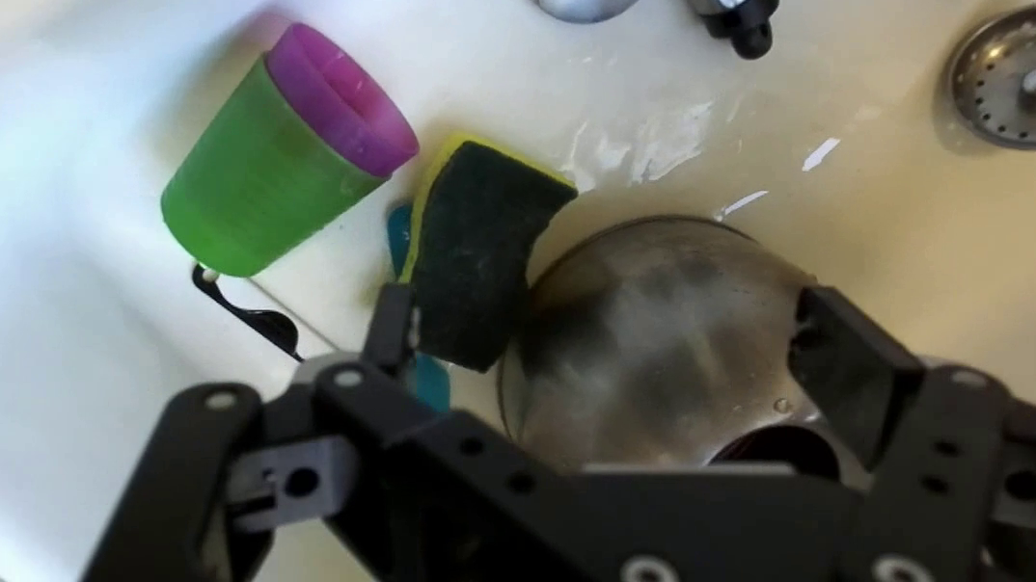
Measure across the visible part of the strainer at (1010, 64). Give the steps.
Real span ≈ 7.2 cm
Opposite edges: (1010, 12), (1010, 147)
Apparent span = 147 - 12 = 135 px
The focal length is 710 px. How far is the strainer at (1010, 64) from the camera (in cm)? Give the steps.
Distance from the camera = focal length × real span / apparent span = 710 × 7.2 / 135 = 37.9 cm
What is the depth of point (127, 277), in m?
0.34
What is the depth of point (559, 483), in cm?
8.5
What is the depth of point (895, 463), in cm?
8.9
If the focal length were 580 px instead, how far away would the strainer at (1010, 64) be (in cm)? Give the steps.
Distance from the camera = focal length × real span / apparent span = 580 × 7.2 / 135 = 30.9 cm
